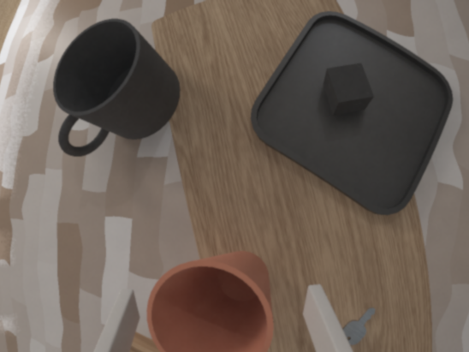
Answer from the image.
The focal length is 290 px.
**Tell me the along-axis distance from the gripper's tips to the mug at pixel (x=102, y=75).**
198 mm

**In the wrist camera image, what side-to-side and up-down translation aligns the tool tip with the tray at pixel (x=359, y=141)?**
123 mm to the right and 55 mm up

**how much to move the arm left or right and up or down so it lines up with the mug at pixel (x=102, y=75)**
122 mm to the left and 117 mm up

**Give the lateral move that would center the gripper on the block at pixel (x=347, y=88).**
102 mm to the right

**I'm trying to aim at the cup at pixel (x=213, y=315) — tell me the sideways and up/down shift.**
4 mm to the left and 68 mm down

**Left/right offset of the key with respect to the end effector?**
124 mm to the right

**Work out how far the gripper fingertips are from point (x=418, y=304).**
208 mm

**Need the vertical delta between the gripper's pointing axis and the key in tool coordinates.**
96 mm down

